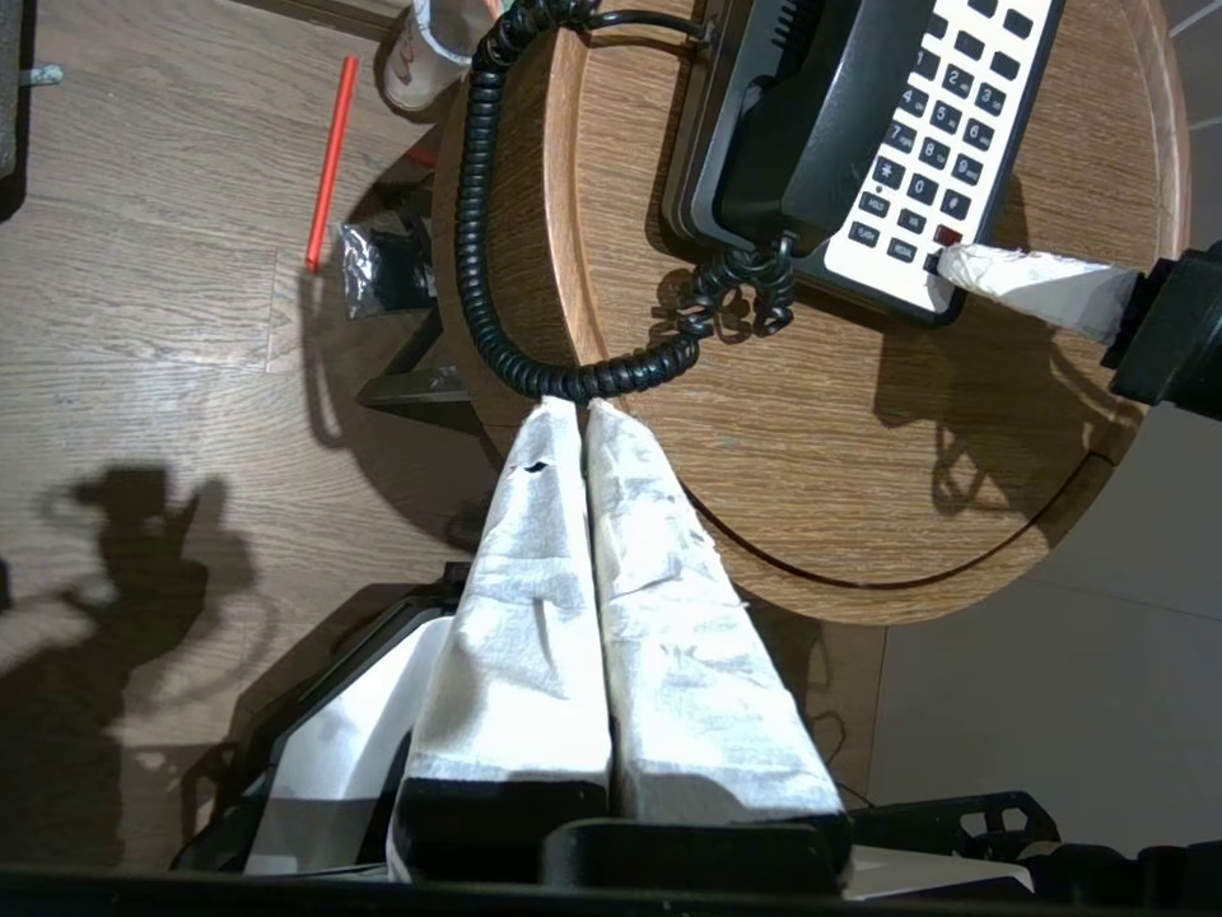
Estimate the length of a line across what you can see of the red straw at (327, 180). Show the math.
True span ≈ 24.4 cm
Opposite edges: (310, 271), (352, 55)
Span in pixels = √((352 - 310)² + (271 - 55)²) = 220 px
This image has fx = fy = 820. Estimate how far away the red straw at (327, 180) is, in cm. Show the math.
Distance = focal length · true span / span in pixels = 820 · 24.4 / 220 = 90.9 cm
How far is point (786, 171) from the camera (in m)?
0.299
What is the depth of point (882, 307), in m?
0.366
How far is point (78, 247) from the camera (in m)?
0.790
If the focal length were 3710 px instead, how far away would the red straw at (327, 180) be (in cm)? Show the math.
Distance = focal length · true span / span in pixels = 3710 · 24.4 / 220 = 411.5 cm
